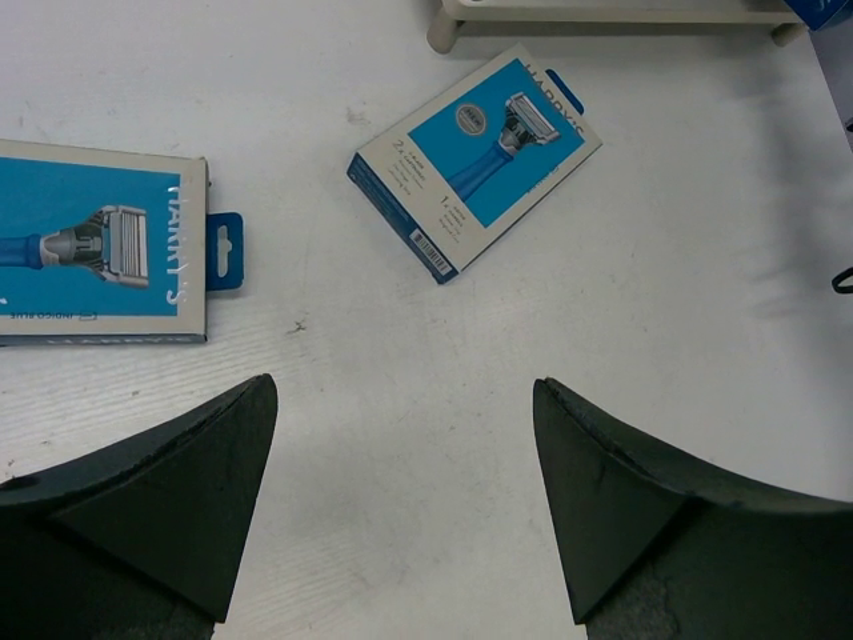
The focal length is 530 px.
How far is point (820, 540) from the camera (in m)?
0.046
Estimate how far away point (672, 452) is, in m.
0.092
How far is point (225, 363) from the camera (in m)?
0.338
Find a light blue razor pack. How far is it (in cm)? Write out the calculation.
Position in the image: (455, 174)
Opposite edges: (433, 101), (526, 211)
Apparent span = sqrt((526 - 433)^2 + (211 - 101)^2) = 144 px
Real span: about 10.8 cm
Distance = focal length * real span / apparent span = 530 * 10.8 / 144 = 39.8 cm
